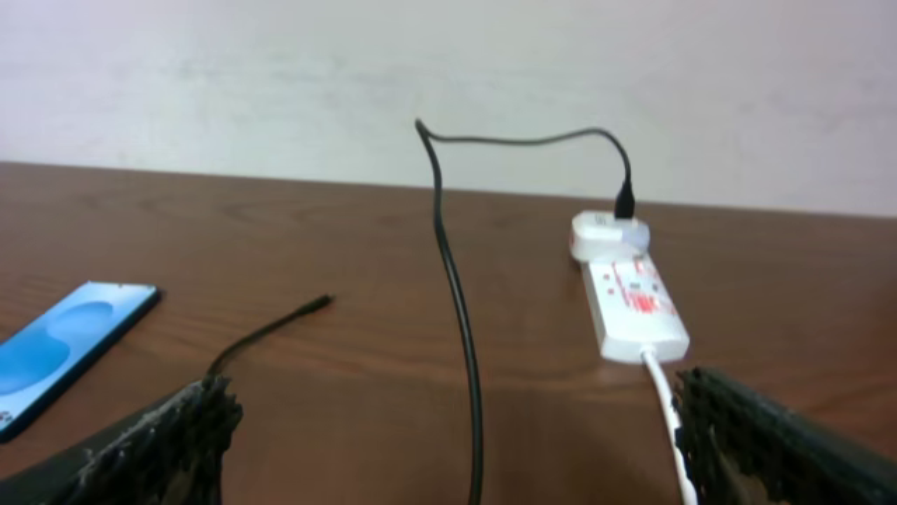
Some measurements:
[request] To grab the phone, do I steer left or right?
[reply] It's left for the phone.
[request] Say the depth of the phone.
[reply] 0.334 metres from the camera.
